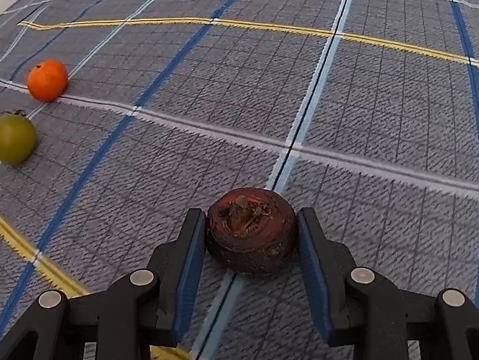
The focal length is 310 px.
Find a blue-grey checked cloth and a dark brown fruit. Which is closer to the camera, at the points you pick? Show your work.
Blue-grey checked cloth: pixel (379, 97), depth ≈ 17.0 cm
Dark brown fruit: pixel (251, 230), depth ≈ 10.9 cm
Compare the depths: 10.9 < 17.0
Closer to the camera: dark brown fruit
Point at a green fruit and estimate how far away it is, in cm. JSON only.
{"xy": [12, 139], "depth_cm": 16.5}
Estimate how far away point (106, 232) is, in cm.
13.9
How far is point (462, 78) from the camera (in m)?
0.170
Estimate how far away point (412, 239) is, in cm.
11.5
